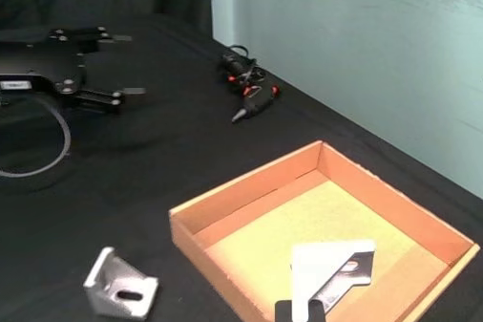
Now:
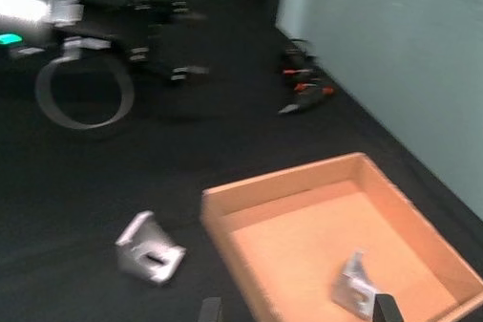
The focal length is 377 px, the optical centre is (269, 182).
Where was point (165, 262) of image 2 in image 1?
[141, 296]
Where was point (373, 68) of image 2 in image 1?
[315, 61]
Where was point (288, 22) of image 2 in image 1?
[223, 32]
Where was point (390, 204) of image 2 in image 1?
[360, 185]
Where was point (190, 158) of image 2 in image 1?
[148, 183]
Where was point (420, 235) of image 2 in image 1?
[396, 208]
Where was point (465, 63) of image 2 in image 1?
[400, 38]
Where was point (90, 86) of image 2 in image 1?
[26, 133]
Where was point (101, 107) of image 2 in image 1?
[42, 152]
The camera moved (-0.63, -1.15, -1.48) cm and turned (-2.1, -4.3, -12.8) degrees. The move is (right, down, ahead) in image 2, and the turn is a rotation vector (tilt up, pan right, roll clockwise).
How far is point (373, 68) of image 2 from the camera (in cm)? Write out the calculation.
Same point in image 1: (315, 61)
Lens distortion: small
Corrected for the turn = (315, 61) rotated by (2.1, 4.3, 12.8) degrees = (373, 61)
Parallax in y = 61 − 68 = -7 px, too small to triangulate
Estimated depth ≈ 93.5 cm
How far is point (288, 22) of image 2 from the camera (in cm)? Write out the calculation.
Same point in image 1: (223, 32)
Lens distortion: small
Corrected for the turn = (223, 32) rotated by (2.1, 4.3, 12.8) degrees = (287, 13)
Parallax in y = 13 − 22 = -9 px, too small to triangulate
Estimated depth ≈ 114.6 cm
